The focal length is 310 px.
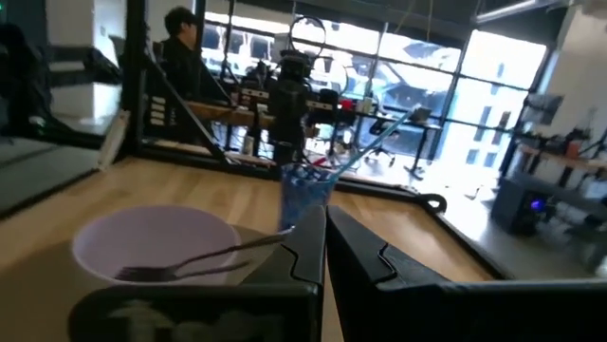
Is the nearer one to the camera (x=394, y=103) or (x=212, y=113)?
(x=212, y=113)

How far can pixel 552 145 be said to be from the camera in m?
3.323

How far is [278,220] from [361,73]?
166.49 inches

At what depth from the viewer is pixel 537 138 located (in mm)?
3493

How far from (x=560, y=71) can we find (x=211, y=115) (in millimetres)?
4587

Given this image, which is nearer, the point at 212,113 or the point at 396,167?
the point at 212,113

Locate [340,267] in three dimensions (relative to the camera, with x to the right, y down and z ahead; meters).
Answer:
(0.011, 0.027, 0.084)

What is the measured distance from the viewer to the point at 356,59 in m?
4.377

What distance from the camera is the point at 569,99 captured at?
3.674m

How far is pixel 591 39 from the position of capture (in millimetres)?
3666

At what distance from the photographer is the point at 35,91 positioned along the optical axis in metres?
0.680

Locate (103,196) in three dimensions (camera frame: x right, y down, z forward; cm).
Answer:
(-33.3, 4.8, 51.5)

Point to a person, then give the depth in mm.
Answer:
(185, 47), 1781 mm

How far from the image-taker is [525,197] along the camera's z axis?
2.919m

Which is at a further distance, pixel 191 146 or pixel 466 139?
pixel 466 139

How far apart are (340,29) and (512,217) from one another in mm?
3106

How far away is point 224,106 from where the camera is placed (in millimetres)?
1769

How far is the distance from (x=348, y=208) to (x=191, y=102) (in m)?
1.356
